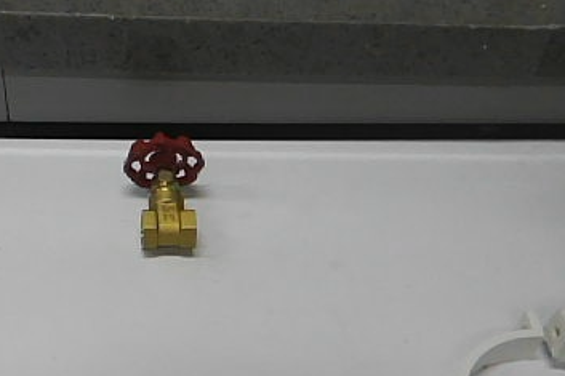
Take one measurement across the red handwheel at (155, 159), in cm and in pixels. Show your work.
True span ~ 5.1 cm
Edges: (124, 162), (201, 156)
Span in pixels = sqrt((201 - 124)**2 + (162 - 156)**2) = 77 px
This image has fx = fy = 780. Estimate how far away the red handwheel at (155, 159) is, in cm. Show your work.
Depth = focal length * true span / span in pixels = 780 * 5.1 / 77 = 51.7 cm
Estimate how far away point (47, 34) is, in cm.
51.4
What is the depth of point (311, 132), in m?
0.59
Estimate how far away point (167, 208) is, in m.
0.49
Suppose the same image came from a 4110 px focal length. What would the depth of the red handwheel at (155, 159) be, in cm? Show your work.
Depth = focal length * true span / span in pixels = 4110 * 5.1 / 77 = 272.2 cm
